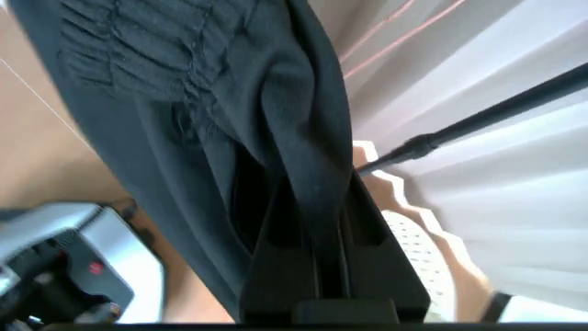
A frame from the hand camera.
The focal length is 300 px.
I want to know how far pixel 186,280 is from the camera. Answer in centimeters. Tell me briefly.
Looks like 106.0 cm.

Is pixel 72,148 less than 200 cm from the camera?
Yep

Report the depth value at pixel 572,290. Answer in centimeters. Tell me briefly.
Roughly 99.8 cm.

